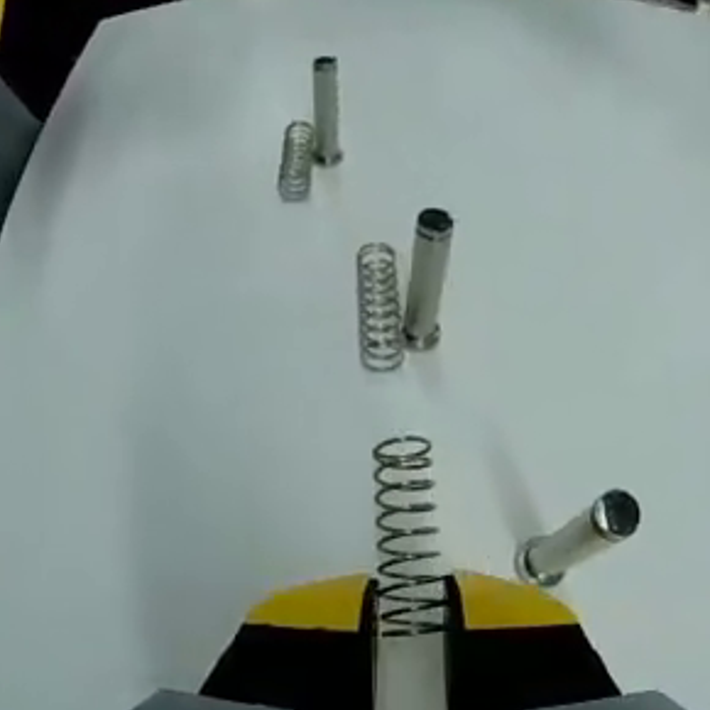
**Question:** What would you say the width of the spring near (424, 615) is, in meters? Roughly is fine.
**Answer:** To fit around the spring near (424, 615), the fingers should spread 0.02 meters.

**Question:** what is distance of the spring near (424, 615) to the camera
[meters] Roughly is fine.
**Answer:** In camera coordinates, the spring near (424, 615) has a depth of 0.14 meters.

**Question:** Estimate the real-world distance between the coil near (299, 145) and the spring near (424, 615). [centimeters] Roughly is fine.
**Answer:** A string stretched from the coil near (299, 145) to the spring near (424, 615) would measure 22 centimeters.

